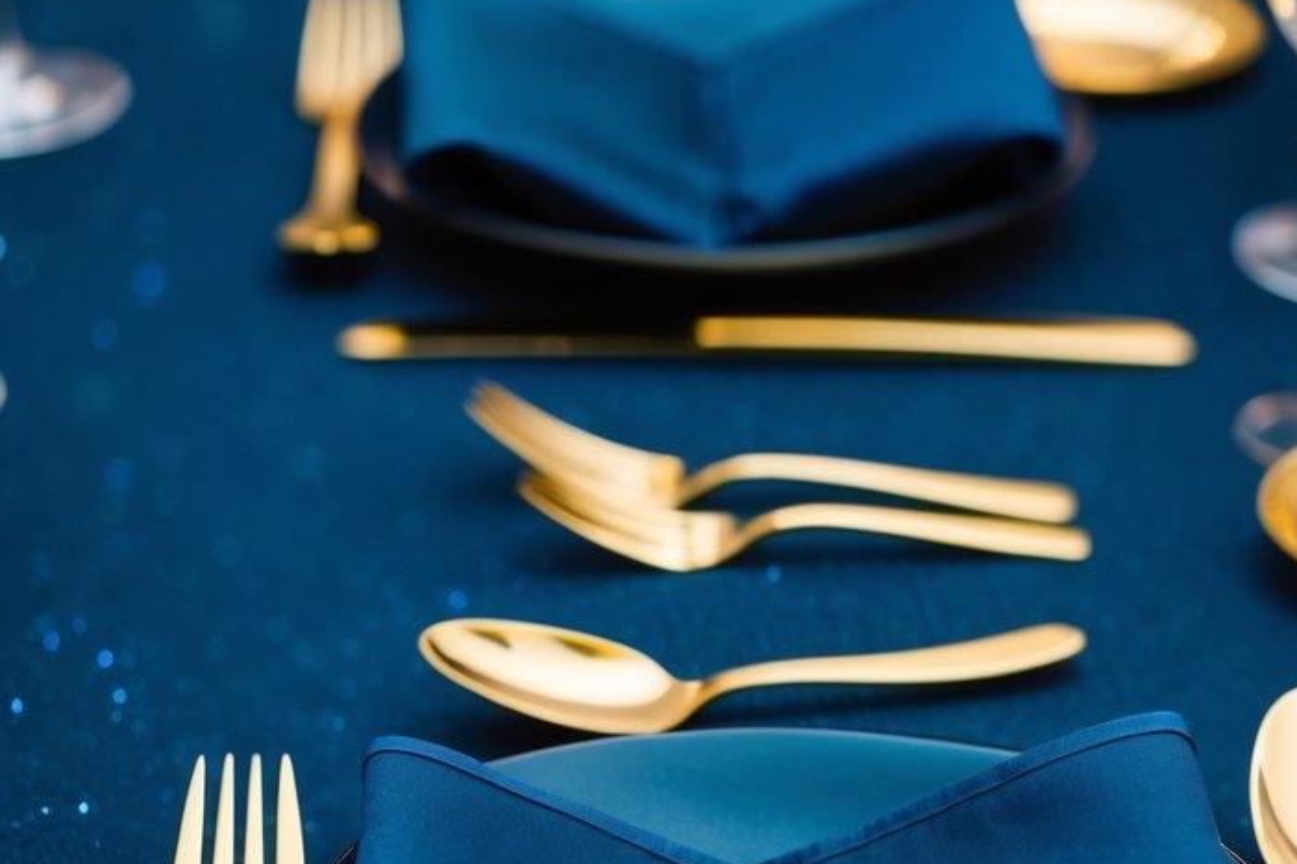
Is the spot at (284, 274) further back in the scene than the spot at (1233, 722)? Answer yes or no.
Yes
Estimate the distance from the camera to the gold spoon at (668, 700). In centimetres, please.
96.8 centimeters
Using depth, how far is the gold spoon at (668, 700) from the spot at (284, 274) in centimetres?
30.7 centimeters
Tell me how far into the scene the spot at (73, 820) sits, measured from the camera. In centimetres, please.
93.7 centimeters
is the spot at (1207, 374) further away than 90 centimeters from cam
Answer yes or no.
Yes
What's the length of the vector from the spot at (73, 820) to the spot at (1233, 722) in centimetres?
28.5 centimeters
